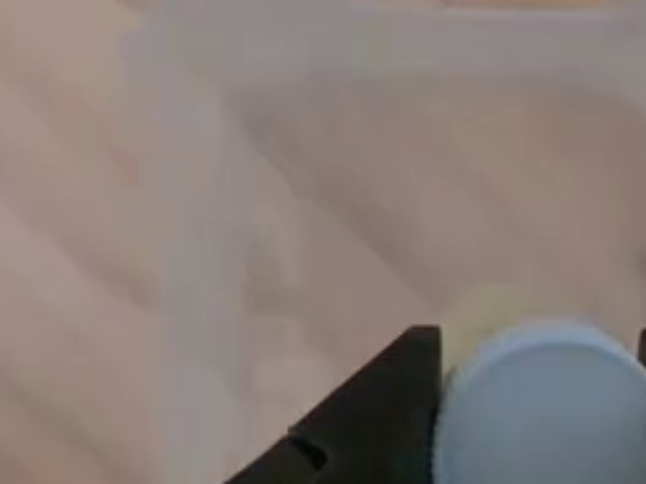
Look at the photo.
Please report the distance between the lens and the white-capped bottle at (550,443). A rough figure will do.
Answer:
9 cm
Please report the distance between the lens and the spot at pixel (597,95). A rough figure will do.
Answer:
23 cm
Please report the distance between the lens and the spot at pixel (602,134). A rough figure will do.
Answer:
23 cm
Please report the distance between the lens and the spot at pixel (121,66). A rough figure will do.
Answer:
23 cm
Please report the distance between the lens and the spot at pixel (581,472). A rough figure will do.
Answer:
9 cm
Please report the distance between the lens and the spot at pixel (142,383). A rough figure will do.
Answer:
24 cm
